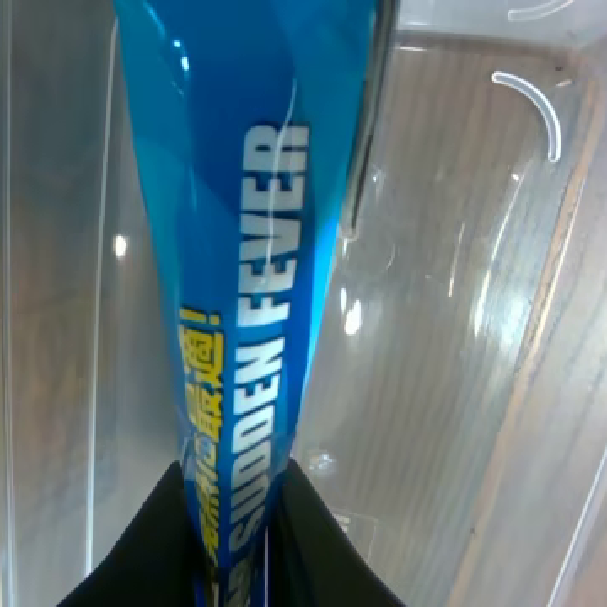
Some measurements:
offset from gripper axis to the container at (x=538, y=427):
10.1 centimeters to the right; 4.2 centimeters down.
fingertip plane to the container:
7.5 centimeters.
